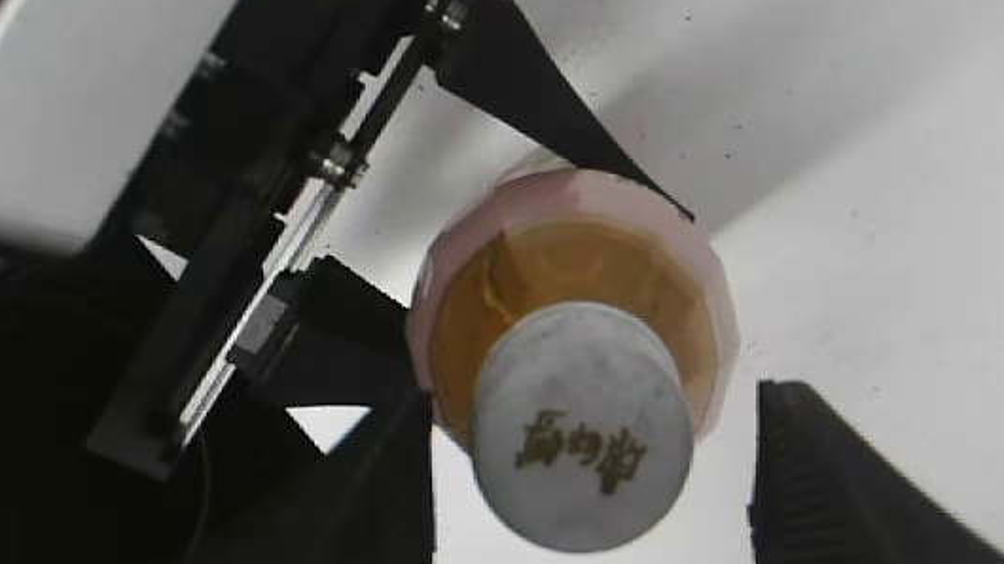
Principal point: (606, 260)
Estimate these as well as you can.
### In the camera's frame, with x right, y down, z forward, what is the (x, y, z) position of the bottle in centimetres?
(-0.4, 0.8, 11.4)

